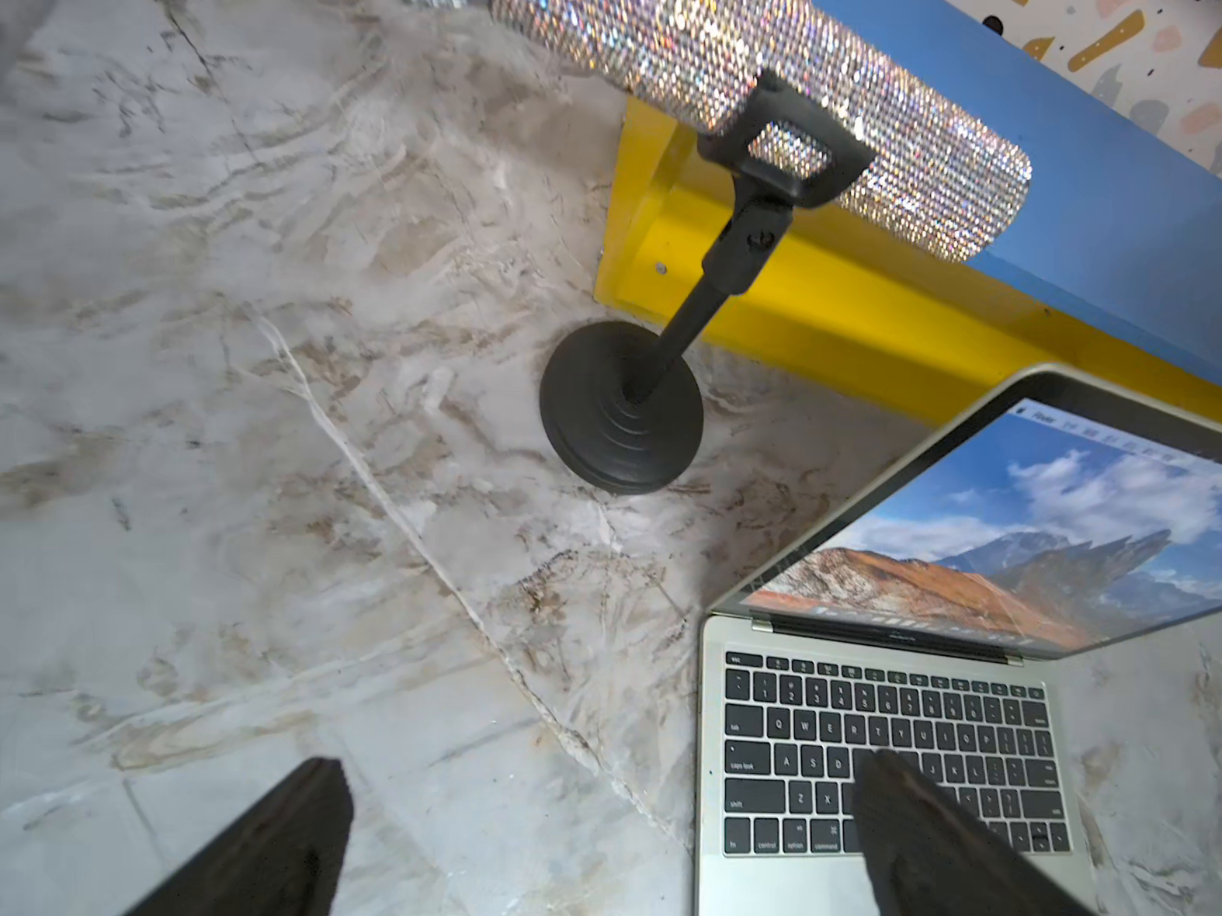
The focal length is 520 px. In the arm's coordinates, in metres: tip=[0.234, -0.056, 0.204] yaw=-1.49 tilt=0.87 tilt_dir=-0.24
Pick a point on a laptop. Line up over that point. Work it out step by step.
Laptop: pixel (876, 725)
Spot straight below the gripper: (472, 718)
Error right in the picture ≈ 0.259 m
Error up in the picture ≈ -0.009 m
Picture right, in the arm's axes = (cos(yaw), sin(yaw)) = (cos(-1.49), sin(-1.49)) = (0.081, -0.997)
Picture up, in the arm's axes = (-sin(yaw), cos(yaw)) = (0.997, 0.081)
Move = error right × picture right + error up × picture up = 0.259 × (0.081, -0.997) + (-0.009) × (0.997, 0.081) = (0.012, -0.259) m
Goal = tip + move = (0.234, -0.056) + (0.012, -0.259) = (0.246, -0.315) m
Length of the move = √(0.012² + (-0.259)²) = 0.259 m
Already lined up (within 0.02 m)? 0.259 ≥ 0.02, so no
